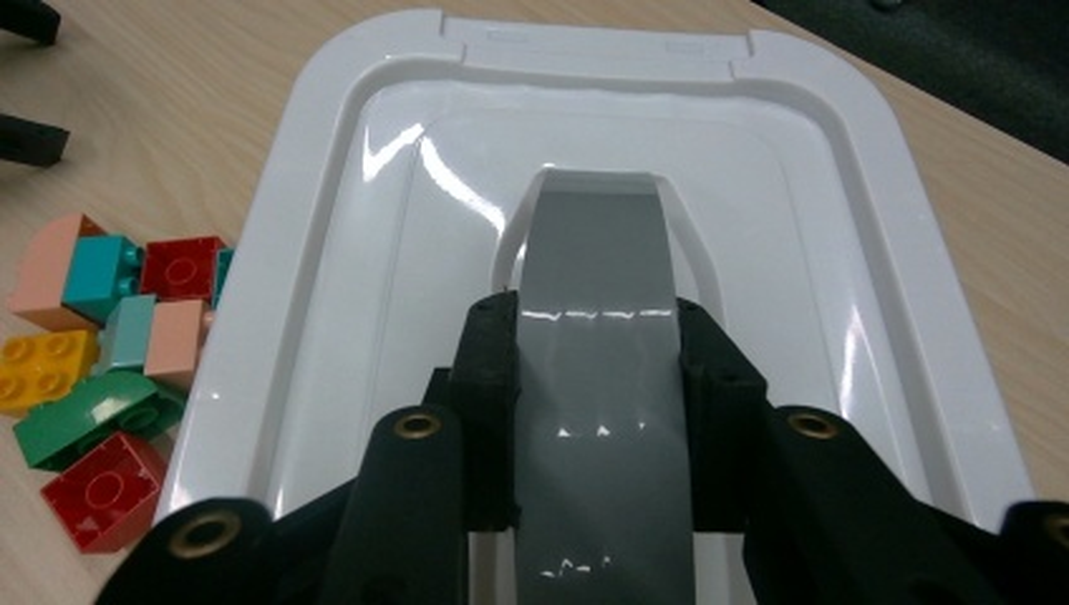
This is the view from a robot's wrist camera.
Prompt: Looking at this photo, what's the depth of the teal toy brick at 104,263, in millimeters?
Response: about 233 mm

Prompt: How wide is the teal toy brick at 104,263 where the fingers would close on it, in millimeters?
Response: about 27 mm

